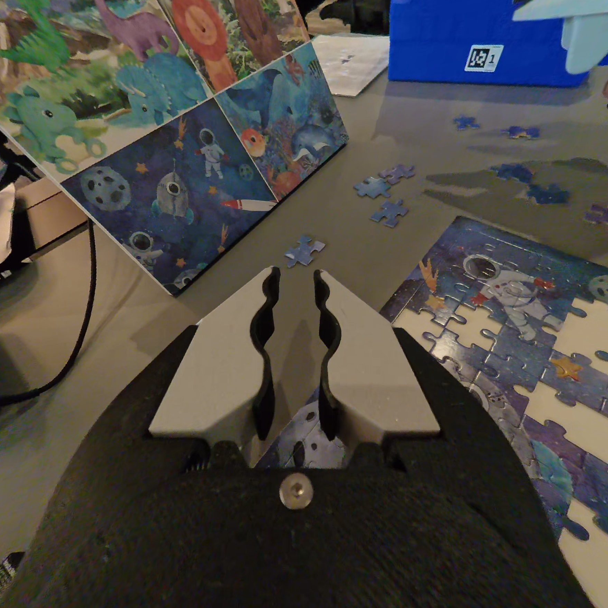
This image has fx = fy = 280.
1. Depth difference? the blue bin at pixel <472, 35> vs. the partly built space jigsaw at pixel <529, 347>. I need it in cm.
18.9
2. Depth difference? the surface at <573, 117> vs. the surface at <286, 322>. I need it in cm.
12.4
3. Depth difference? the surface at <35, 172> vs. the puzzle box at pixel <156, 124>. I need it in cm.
143.9
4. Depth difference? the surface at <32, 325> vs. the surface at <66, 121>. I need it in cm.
6.0
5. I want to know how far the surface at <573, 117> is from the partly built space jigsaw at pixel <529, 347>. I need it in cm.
35.4
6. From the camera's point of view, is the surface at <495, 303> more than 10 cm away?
yes
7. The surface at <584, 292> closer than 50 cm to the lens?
yes
